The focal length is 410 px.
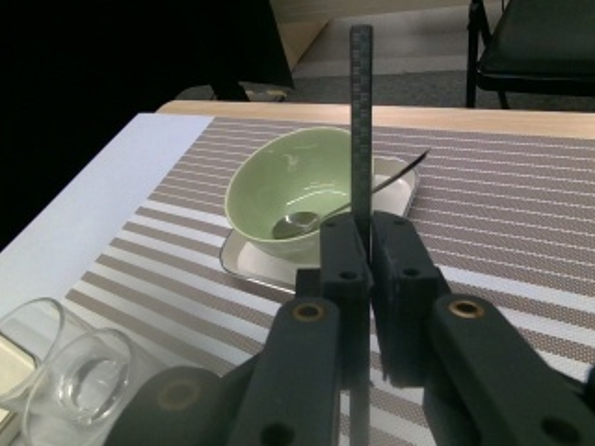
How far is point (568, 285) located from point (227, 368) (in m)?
0.249

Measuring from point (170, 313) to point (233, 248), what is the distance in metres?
0.078

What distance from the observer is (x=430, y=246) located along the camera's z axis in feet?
1.028

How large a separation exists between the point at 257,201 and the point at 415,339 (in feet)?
0.936

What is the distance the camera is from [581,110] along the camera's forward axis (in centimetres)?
116.7

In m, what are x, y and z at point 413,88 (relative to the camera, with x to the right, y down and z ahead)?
(0.447, -0.518, 1.517)

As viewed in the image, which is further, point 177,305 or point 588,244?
point 177,305

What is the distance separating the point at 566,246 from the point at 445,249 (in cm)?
8.4

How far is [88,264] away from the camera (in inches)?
17.62

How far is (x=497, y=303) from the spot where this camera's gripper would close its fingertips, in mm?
202

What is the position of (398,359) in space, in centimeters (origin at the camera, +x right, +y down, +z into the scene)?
(2.0, 2.7, 7.9)

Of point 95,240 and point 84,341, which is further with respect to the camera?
point 95,240

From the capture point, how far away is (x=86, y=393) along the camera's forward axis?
0.985 feet

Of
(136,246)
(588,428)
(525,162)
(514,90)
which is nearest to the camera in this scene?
(588,428)

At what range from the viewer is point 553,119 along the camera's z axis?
14.43 inches

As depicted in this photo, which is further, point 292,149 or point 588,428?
point 292,149

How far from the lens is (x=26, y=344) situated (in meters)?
0.323

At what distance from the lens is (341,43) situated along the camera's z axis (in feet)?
6.315

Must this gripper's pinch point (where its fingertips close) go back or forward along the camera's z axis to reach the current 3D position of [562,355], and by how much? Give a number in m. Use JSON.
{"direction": "forward", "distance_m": 0.122}

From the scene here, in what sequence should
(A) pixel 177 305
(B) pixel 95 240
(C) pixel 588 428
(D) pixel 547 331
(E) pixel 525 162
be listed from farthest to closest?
(B) pixel 95 240 → (A) pixel 177 305 → (E) pixel 525 162 → (D) pixel 547 331 → (C) pixel 588 428

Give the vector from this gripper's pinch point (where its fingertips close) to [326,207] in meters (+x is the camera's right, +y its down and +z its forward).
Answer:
(0.010, -0.020, 0.251)

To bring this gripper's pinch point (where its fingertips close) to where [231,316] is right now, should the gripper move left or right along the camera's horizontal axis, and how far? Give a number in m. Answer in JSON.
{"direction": "left", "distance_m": 0.071}

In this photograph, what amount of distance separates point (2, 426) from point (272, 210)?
0.273 metres

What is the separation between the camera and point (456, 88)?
1.433 meters

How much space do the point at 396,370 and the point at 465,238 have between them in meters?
0.254

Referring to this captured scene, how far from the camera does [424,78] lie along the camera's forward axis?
1.529m

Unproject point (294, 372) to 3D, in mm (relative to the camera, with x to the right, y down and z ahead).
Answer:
(0, 21, 57)
